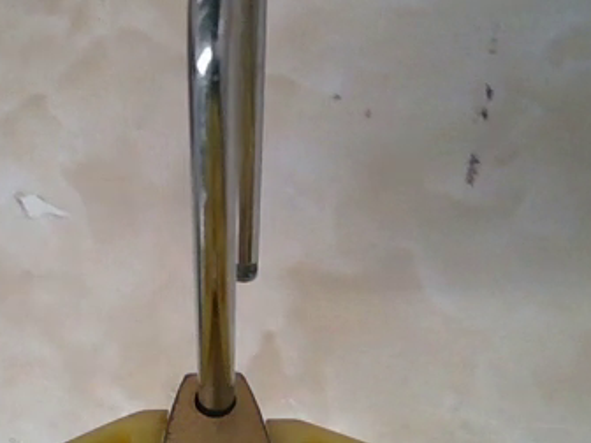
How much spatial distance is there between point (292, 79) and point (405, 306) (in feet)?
0.189

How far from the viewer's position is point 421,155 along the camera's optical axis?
0.155 m

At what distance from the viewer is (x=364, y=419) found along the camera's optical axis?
16.5 centimetres

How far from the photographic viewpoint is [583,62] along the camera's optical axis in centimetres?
14.5

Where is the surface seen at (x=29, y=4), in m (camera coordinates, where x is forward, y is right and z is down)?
(0.179, -0.073, -0.059)

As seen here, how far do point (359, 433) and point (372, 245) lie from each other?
4.4 centimetres

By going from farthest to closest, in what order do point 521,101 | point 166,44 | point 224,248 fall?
point 166,44 > point 521,101 > point 224,248

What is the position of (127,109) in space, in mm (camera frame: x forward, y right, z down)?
(174, -43, -29)

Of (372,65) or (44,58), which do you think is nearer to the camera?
(372,65)

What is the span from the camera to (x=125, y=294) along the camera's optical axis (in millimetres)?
180

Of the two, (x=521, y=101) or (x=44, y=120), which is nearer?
(x=521, y=101)

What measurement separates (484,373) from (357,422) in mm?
31

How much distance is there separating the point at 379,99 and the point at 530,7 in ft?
0.115

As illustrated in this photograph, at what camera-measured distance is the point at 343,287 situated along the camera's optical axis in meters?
0.163

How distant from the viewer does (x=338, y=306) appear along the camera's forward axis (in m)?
0.164

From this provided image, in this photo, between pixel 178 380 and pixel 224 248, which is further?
pixel 178 380

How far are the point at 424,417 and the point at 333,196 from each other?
0.175 ft

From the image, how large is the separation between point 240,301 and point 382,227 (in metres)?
0.039

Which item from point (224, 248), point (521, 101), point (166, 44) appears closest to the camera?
point (224, 248)

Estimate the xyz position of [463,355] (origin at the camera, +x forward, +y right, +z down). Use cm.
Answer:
(15.7, 3.6, 2.9)

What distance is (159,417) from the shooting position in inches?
3.50

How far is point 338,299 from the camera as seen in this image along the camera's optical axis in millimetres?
164

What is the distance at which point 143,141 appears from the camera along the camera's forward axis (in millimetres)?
174
